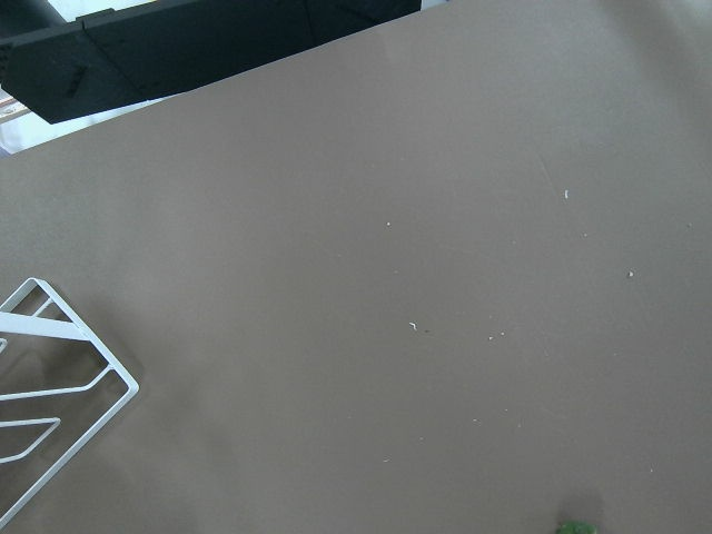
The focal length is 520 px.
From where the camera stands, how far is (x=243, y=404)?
1.337ft

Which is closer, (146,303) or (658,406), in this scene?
(658,406)

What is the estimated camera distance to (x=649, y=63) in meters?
0.441

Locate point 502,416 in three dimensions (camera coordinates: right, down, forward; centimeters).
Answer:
(11.1, 11.1, 39.3)

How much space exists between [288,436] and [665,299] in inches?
12.25

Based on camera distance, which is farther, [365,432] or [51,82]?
[51,82]

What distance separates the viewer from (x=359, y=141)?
0.445 metres

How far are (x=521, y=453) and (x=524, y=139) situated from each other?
0.252 meters

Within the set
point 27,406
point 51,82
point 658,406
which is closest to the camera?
point 658,406

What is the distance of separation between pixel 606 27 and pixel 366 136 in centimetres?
23.1

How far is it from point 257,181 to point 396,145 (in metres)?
0.123

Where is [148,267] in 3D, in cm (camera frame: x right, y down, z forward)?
(-17.5, -0.2, 43.5)

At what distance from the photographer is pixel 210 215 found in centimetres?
44.1

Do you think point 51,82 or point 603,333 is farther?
point 51,82

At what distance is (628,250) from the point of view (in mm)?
411

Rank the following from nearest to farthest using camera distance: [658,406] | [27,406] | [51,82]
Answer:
[658,406], [27,406], [51,82]

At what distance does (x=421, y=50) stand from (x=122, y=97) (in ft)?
0.979

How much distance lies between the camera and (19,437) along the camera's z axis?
0.413 meters

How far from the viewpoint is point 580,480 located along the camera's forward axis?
38.0cm

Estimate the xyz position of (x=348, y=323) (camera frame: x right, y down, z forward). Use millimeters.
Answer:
(-6, 43, 415)

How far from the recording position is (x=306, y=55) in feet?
1.525

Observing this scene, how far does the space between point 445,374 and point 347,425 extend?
0.085 m

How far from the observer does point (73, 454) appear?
0.407 m
